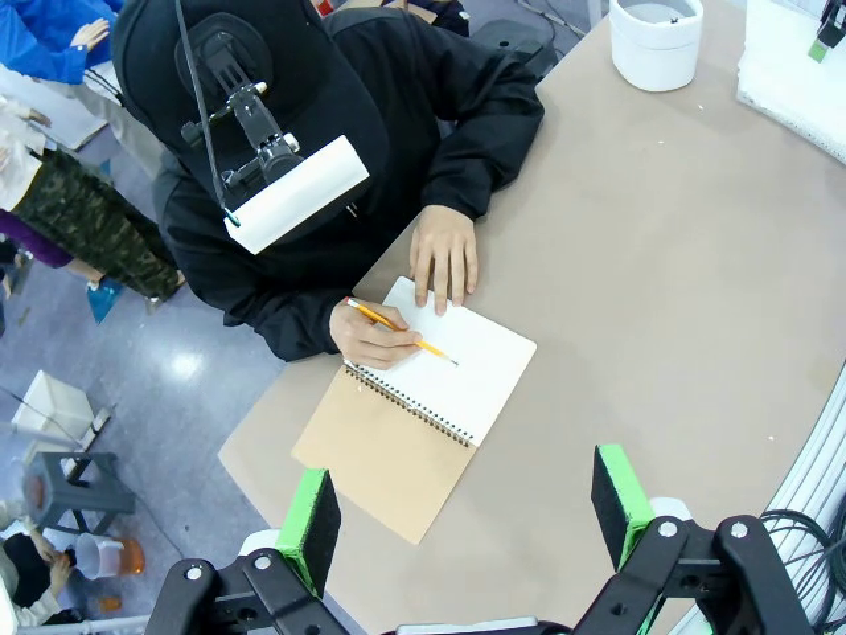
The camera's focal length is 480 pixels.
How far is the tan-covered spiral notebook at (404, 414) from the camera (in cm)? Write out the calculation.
Actual size ~ 28.0 cm
Edge pixels: (352, 500), (469, 311)
Size in pixels = sqrt((469 - 352)**2 + (500 - 311)**2) = 222 px
Distance = focal length * actual size / size in pixels = 480 * 28.0 / 222 = 60.5 cm
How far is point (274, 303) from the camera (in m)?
0.660
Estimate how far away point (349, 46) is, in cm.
50.5
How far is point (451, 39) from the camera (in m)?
0.564
